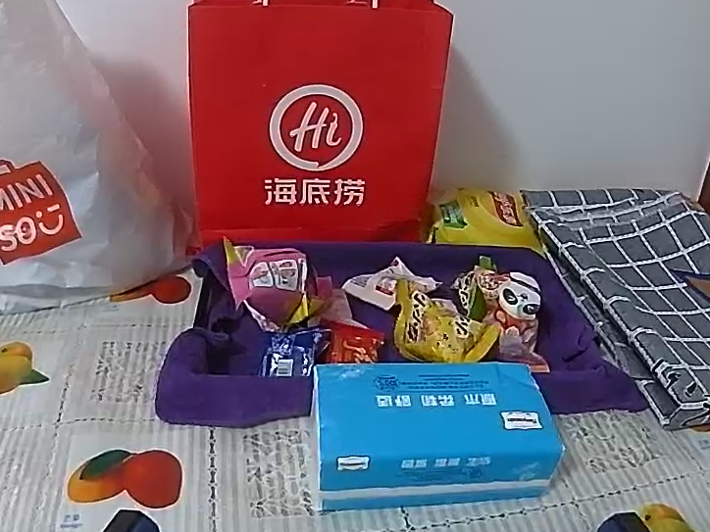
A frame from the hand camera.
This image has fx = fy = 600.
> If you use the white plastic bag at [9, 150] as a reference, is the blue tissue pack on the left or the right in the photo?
right
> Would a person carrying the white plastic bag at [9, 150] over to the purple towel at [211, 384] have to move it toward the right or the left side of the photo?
right
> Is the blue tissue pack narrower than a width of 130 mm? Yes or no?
yes
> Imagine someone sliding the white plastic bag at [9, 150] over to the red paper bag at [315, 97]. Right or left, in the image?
right
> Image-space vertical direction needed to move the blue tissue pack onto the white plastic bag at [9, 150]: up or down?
up
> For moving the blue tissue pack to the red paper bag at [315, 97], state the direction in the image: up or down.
up
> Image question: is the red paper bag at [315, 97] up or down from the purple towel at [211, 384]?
up
